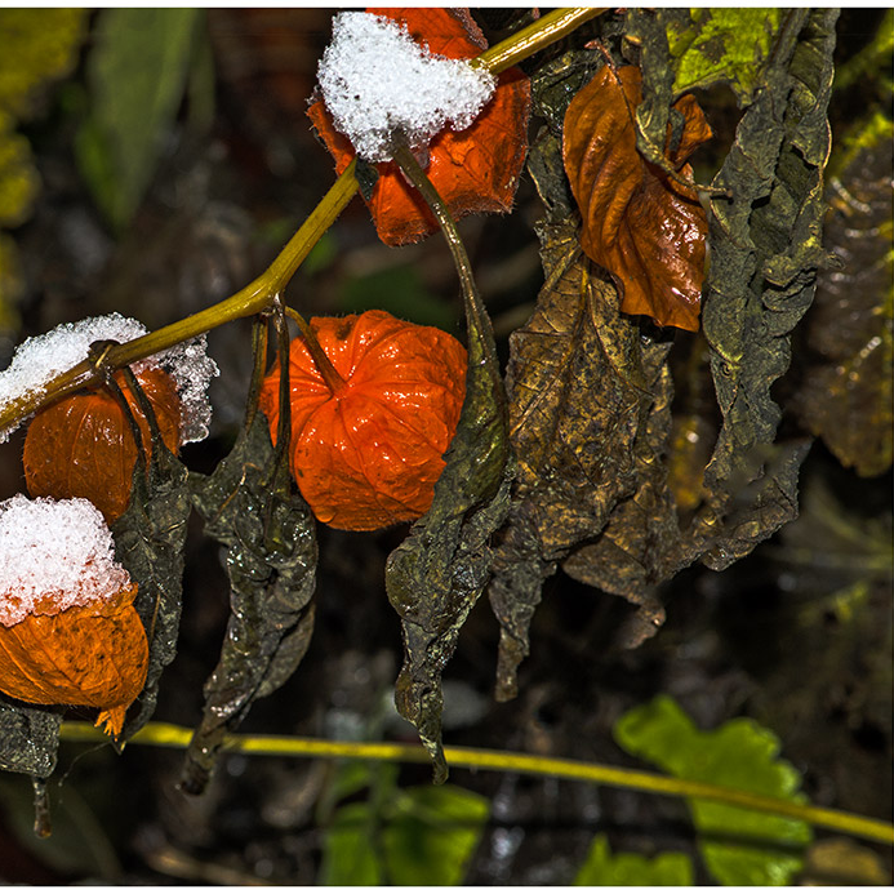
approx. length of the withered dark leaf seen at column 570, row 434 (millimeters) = 113
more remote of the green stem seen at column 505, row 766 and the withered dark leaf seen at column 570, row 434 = green stem
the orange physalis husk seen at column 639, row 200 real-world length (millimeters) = 53
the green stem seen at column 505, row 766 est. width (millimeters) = 4
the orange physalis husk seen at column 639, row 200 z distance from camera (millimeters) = 346
